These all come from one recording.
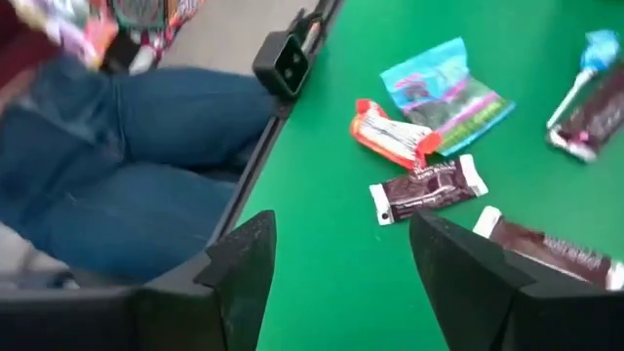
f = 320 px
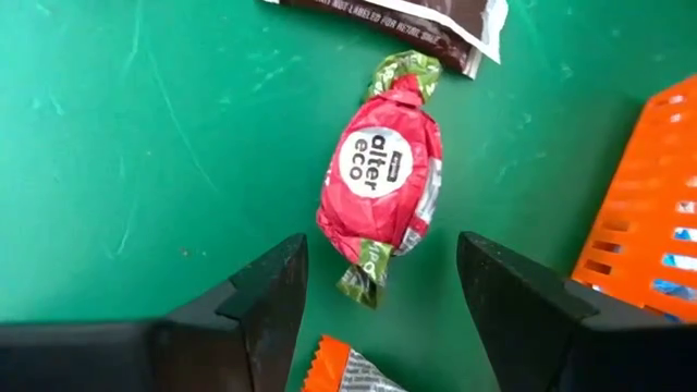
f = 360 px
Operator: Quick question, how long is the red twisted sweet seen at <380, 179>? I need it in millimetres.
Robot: Looks like 74 mm.
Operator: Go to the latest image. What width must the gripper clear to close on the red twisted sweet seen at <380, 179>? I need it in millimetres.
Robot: I'd say 31 mm.
